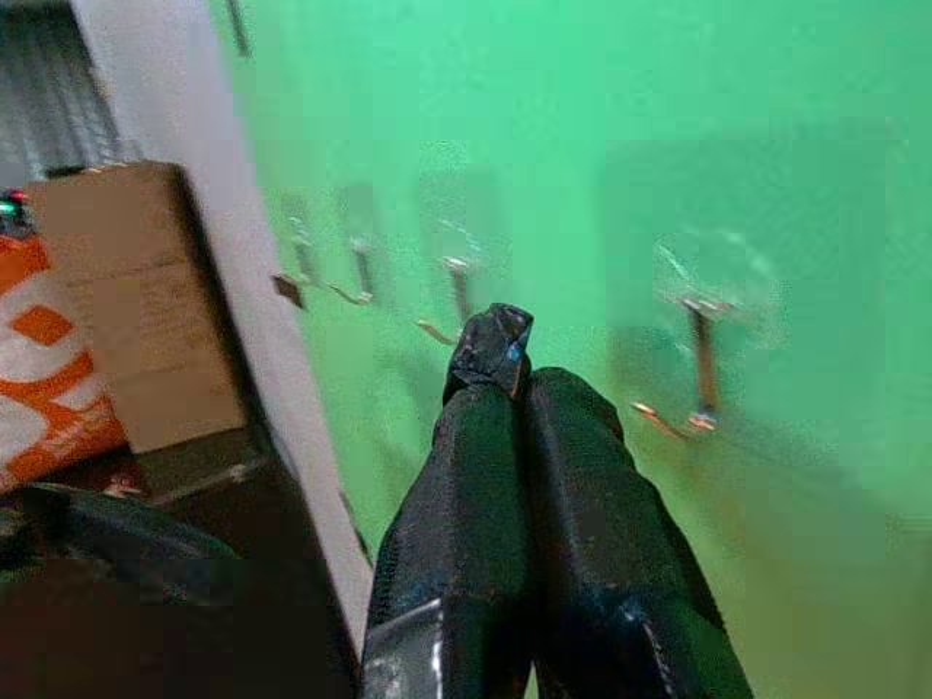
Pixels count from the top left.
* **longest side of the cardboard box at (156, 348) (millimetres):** 394
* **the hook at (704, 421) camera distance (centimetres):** 11.7
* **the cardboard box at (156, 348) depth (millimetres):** 838
